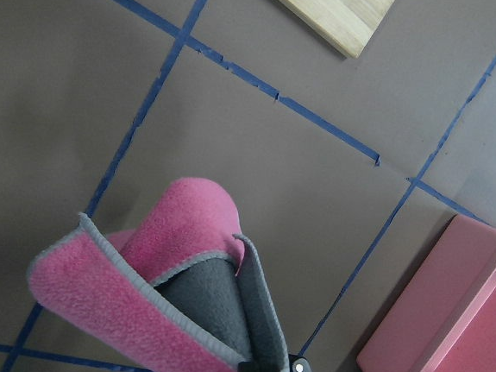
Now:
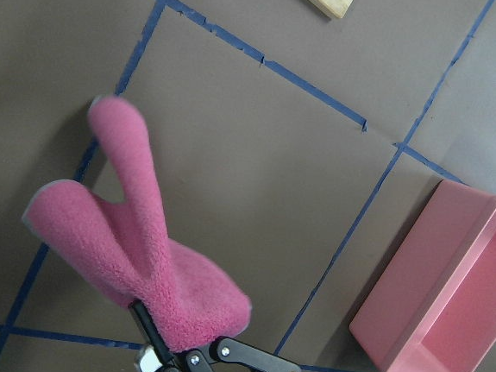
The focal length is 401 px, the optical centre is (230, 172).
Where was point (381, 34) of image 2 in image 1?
[397, 71]
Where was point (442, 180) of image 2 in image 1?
[455, 215]
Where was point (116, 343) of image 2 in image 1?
[121, 368]
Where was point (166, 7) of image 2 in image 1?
[185, 46]
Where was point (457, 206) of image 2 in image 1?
[470, 243]
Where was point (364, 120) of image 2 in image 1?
[377, 155]
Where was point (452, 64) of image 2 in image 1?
[468, 101]
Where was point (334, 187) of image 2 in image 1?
[345, 220]
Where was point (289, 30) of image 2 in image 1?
[304, 68]
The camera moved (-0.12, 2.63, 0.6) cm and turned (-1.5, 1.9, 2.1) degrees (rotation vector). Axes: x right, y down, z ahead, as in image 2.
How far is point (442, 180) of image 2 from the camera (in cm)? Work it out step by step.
Match in image 1: (455, 215)
Lens distortion: small
Without the rotation = (455, 215) rotated by (1.5, -1.9, -2.1) degrees = (439, 196)
Parallax in y = 196 - 180 = 16 px
Pixels from centre = 196 - 172 = 24 px
Depth = (focal length * move down - pixels from centre * move ahead) / parallax = (401 * 2.63 - 24 * 0.6) / 16 = (1054.63 - 14.4) / 16 = 1040.23 / 16 = 65.0 cm
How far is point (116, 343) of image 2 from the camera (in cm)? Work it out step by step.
Match in image 1: (121, 368)
Lens distortion: small
Without the rotation = (121, 368) rotated by (1.5, -1.9, -2.1) degrees = (115, 361)
Parallax in y = 361 - 343 = 18 px
Pixels from centre = 361 - 172 = 189 px
Depth = (focal length * move down - pixels from centre * move ahead) / parallax = (401 * 2.63 - 189 * 0.6) / 18 = (1054.63 - 113.4) / 18 = 941.23 / 18 = 52.3 cm
